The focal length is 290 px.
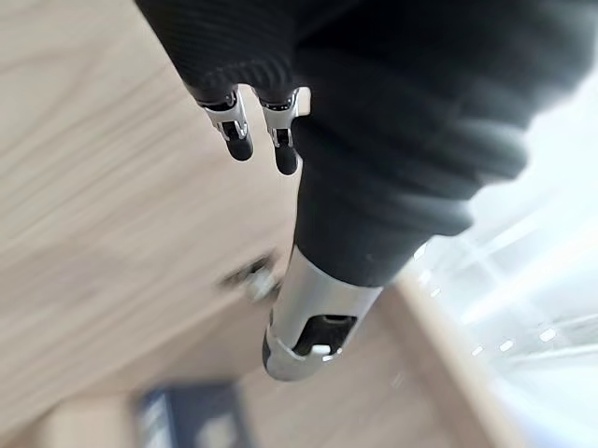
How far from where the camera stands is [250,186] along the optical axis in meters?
0.201

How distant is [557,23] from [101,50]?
0.541 ft

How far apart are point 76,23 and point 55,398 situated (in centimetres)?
31.7

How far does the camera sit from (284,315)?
8.7cm

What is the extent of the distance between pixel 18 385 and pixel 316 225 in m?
0.330

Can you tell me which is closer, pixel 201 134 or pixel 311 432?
pixel 201 134

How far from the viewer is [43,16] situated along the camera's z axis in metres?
0.117

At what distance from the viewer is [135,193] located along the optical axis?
177mm

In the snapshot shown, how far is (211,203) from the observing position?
199 mm

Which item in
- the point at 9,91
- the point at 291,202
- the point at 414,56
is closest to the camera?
the point at 414,56

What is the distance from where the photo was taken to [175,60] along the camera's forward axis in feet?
0.223

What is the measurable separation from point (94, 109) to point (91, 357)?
21.8 cm

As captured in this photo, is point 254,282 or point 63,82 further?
point 254,282

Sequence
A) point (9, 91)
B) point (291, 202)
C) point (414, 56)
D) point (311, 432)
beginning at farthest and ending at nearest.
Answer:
point (311, 432), point (291, 202), point (9, 91), point (414, 56)

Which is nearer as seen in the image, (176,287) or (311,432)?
(176,287)

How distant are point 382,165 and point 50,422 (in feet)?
1.275

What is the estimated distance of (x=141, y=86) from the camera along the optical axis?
0.474 ft

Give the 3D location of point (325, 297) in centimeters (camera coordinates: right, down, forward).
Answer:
(0.5, 1.5, 7.5)

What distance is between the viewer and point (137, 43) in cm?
13.4

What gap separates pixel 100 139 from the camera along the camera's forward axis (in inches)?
6.02

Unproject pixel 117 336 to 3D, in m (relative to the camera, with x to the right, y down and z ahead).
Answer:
(-0.160, 0.083, 0.250)

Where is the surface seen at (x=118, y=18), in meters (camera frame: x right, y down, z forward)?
(-0.081, -0.096, 0.126)

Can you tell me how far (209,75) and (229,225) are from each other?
0.501 feet
